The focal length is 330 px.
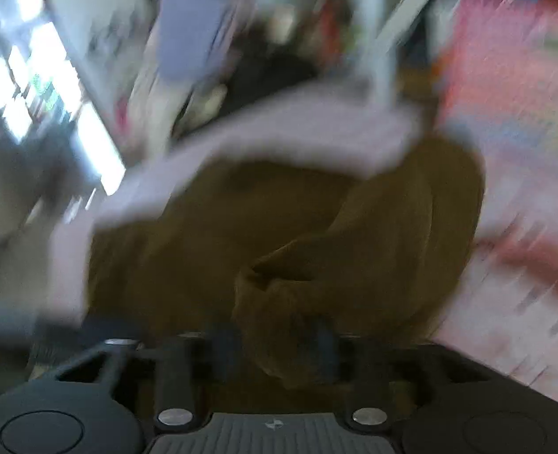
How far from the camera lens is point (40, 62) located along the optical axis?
1.812 m

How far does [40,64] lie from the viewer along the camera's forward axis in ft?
5.961

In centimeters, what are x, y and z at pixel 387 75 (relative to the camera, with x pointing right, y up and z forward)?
(18.7, 26.1, 50.5)

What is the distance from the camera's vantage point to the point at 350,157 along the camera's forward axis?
0.398 m

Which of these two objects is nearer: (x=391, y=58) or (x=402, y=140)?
(x=402, y=140)

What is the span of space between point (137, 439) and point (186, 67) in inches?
27.69

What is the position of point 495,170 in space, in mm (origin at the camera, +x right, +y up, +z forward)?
(253, 69, 323)

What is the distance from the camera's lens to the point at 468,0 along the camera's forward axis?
321mm

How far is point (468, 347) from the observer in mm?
190

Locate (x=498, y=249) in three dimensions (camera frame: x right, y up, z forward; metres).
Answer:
(0.194, -0.017, 0.244)

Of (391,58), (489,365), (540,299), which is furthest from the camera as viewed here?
(391,58)

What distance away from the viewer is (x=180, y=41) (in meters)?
0.597

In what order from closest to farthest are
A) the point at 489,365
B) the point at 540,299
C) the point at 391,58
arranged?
the point at 489,365 < the point at 540,299 < the point at 391,58

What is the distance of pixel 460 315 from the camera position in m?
0.210

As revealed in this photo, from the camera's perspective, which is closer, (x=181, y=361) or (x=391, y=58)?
(x=181, y=361)

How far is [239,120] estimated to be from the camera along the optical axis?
1.880 ft

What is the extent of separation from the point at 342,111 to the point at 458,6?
0.260m

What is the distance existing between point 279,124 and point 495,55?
0.349 m

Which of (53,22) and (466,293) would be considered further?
(53,22)

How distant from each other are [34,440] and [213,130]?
56.9 cm

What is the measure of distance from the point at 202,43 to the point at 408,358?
0.677m

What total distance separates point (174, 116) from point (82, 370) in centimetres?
63.1

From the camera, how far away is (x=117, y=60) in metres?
2.032
